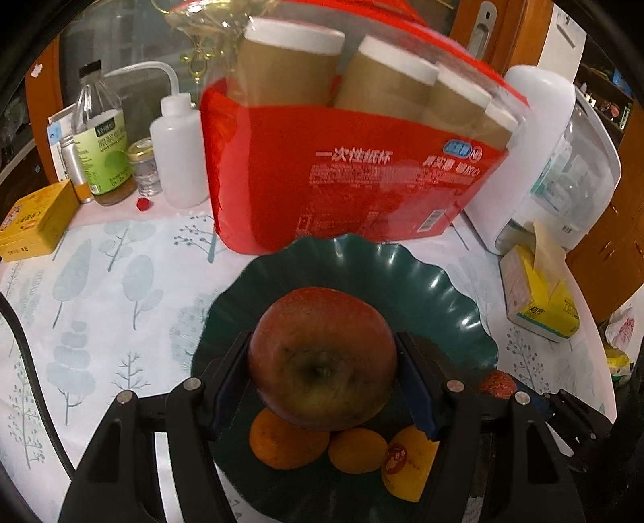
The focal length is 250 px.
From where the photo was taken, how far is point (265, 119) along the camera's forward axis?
0.354 feet

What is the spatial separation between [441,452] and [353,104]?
173mm

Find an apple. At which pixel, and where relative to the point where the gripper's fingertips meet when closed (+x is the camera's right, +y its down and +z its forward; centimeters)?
(322, 358), offset (0.1, -0.4, -4.6)

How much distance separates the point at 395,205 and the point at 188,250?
7.89 inches

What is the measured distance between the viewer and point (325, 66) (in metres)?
0.097

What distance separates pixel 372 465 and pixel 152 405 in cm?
12.1

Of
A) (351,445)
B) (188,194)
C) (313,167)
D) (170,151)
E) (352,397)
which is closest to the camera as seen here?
(352,397)

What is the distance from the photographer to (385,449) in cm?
11.5

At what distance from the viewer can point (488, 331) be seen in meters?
0.223

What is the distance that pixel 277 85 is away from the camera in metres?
0.097

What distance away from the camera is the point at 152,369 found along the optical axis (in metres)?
0.147

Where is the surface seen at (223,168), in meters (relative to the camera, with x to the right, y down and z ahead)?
(-0.064, -0.068, 0.144)

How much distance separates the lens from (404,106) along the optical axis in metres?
0.124

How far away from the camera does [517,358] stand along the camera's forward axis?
206 millimetres

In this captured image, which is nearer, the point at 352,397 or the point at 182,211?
the point at 352,397

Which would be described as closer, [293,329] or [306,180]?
[293,329]

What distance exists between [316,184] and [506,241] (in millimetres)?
290

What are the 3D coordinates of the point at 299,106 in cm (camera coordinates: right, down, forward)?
(-1.1, -8.5, 10.6)
